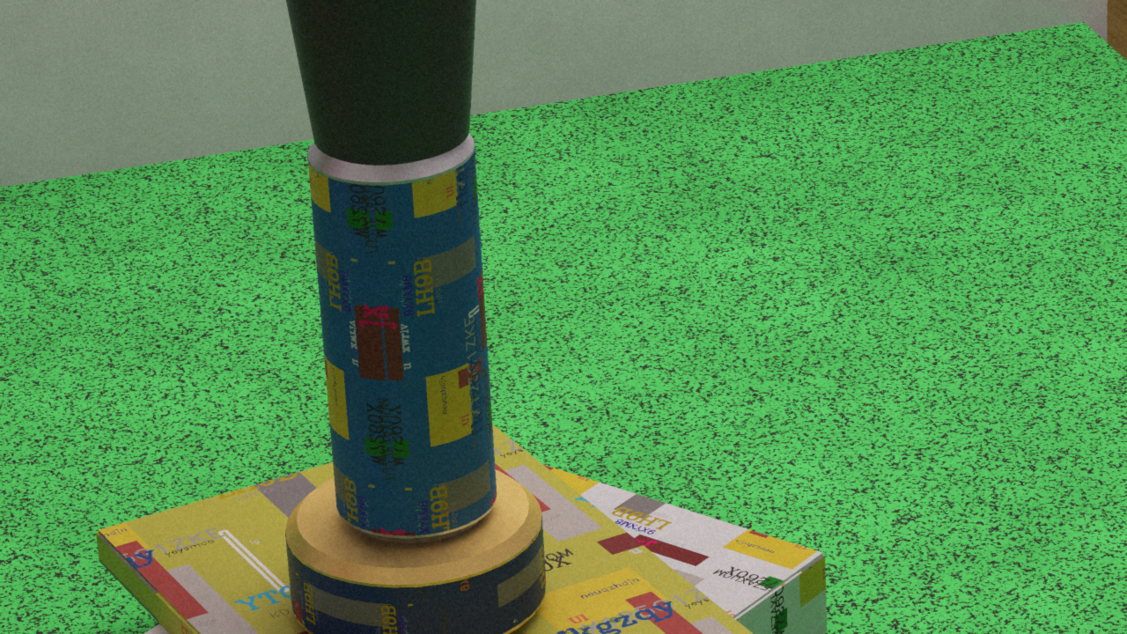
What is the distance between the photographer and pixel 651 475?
155.1 cm

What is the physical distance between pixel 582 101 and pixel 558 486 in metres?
0.46

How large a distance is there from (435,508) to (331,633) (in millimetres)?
55

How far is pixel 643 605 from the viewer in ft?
4.51

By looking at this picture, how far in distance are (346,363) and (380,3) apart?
0.13m

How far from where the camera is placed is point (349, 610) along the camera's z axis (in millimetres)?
1342

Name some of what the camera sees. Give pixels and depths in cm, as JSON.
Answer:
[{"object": "can", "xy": [405, 343], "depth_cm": 131.3}]

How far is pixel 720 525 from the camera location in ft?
4.75

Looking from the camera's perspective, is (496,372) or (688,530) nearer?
(688,530)

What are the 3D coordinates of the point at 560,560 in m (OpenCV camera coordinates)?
(-0.001, 0.083, 1.406)

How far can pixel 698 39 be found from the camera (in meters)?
1.89

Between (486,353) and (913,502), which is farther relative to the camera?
(913,502)

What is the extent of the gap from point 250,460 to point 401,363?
0.899 feet

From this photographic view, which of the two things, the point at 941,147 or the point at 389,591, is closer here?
the point at 389,591

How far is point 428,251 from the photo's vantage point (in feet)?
4.27

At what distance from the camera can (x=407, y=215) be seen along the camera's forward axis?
129.4cm

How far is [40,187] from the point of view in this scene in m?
1.83

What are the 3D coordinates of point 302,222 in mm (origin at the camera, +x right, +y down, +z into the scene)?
(-112, -41, 1779)
